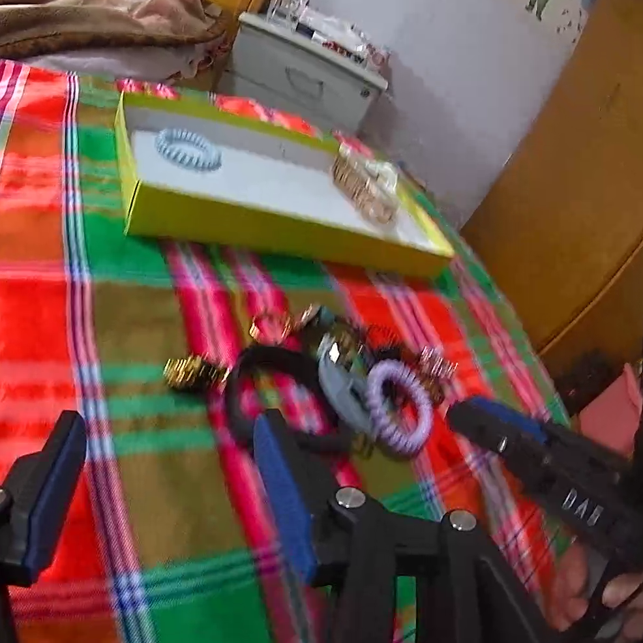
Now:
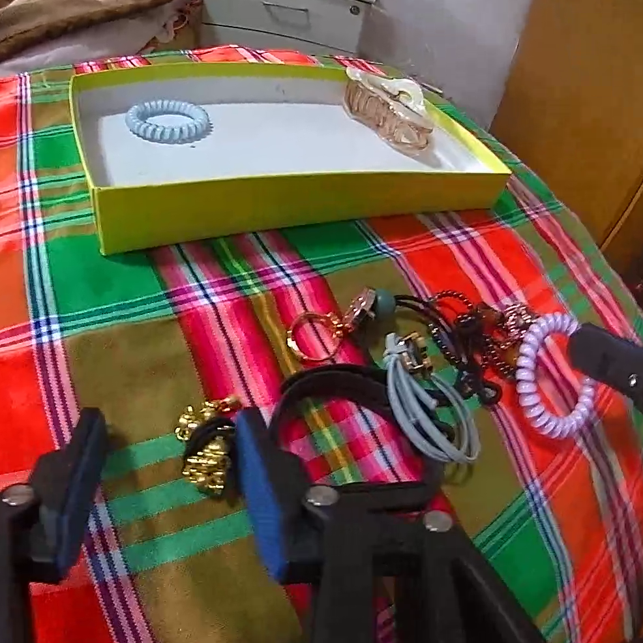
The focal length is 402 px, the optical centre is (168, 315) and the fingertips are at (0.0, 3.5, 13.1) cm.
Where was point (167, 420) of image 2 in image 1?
[156, 354]
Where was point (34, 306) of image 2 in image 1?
[69, 253]
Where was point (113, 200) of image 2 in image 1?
[144, 195]
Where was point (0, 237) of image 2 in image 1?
[45, 198]
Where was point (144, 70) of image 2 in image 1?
[177, 103]
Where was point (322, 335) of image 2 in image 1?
[276, 328]
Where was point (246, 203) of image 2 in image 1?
[238, 225]
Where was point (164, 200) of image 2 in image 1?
[180, 206]
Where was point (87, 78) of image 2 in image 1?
[131, 96]
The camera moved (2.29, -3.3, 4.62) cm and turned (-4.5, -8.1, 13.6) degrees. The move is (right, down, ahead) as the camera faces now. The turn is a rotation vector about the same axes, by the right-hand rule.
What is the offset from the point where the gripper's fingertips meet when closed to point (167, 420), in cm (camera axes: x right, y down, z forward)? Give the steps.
Match in image 1: (156, 354)
Lens distortion: small
With the camera's turn undone = (156, 354) rotated by (4.5, 8.1, -13.6) degrees = (218, 318)
Disparity in y = 318 − 420 = -102 px
Pixels from centre = 318 − 315 = 3 px
Depth = (focal length × move down − pixels from centre × move ahead) ÷ disparity = (402 × (-3.3) − 3 × 4.62) ÷ (-102) = (-1326.6 − 13.86) ÷ (-102) = -1340.46 ÷ (-102) = 13.1 cm
Right of the camera = (x − centre x) × depth ÷ focal length = (167 − 168) × 13.1 ÷ 402 = 0.0 cm
Down from the camera = (y − centre y) × depth ÷ focal length = (420 − 315) × 13.1 ÷ 402 = 3.4 cm
Offset = (right, down, depth) − fingertips = (0.0, 3.4, 13.1) − (0.0, 3.5, 13.1) = (0.0, -0.1, 0.0) cm
Between the fingers? yes
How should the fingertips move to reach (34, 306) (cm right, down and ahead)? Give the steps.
Match in image 1: (69, 253)
Lens distortion: small
With the camera's turn undone = (69, 253) rotated by (4.5, 8.1, -13.6) degrees = (111, 241)
Disparity in x = 111 − 34 = 77 px
Pixels from centre = 111 − 168 = -57 px
Depth = (focal length × move right − pixels from centre × move ahead) ÷ disparity = (402 × 2.29 − (-57) × 4.62) ÷ 77 = (920.58 − (-263.34)) ÷ 77 = 1183.92 ÷ 77 = 15.4 cm
Right of the camera ≈ -5.3 cm
Down from the camera ≈ -0.3 cm
Offset = (right, down, depth) − fingertips = (-5.3, -0.3, 15.4) − (0.0, 3.5, 13.1) = (-5.3, -3.8, 2.3) cm
Between the fingers? no
